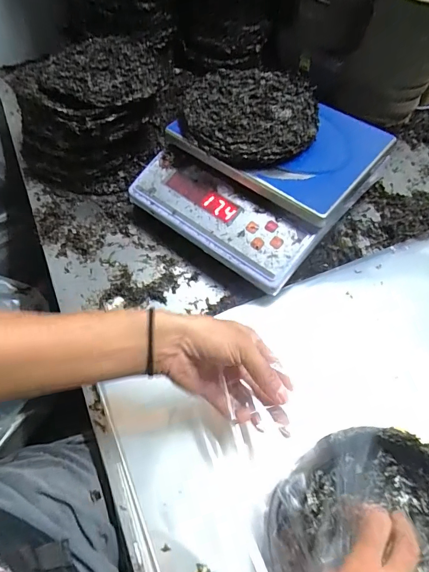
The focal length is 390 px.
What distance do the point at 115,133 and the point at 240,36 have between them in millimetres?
399

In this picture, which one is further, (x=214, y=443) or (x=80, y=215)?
(x=80, y=215)

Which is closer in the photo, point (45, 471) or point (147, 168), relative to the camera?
point (45, 471)

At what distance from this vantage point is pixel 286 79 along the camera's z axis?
605 millimetres

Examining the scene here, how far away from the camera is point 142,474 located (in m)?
0.45

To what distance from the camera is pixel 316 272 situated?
0.55 metres

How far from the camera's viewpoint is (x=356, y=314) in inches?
20.57

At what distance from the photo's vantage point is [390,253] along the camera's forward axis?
0.58m

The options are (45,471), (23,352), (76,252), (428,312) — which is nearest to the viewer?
(23,352)

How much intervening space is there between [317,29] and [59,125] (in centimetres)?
56.4

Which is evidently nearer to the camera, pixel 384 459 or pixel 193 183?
pixel 384 459

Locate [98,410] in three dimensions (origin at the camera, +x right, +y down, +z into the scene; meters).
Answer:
(-0.135, 0.144, 0.453)

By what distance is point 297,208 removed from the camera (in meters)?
0.52

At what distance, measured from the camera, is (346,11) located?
0.74 metres

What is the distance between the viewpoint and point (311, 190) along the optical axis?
1.672 ft

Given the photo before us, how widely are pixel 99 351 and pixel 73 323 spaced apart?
0.114 ft

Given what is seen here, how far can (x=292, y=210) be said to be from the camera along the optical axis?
0.52 m

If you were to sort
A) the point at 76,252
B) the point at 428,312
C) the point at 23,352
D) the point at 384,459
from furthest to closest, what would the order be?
the point at 76,252 → the point at 428,312 → the point at 384,459 → the point at 23,352

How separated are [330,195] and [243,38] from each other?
0.50 meters

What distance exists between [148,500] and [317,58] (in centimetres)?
87.9

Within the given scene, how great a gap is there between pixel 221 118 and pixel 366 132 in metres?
0.21

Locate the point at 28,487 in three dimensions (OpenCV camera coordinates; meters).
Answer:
(-0.199, 0.216, 0.417)

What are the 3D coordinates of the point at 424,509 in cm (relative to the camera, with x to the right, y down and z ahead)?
(19.9, 21.2, 36.9)
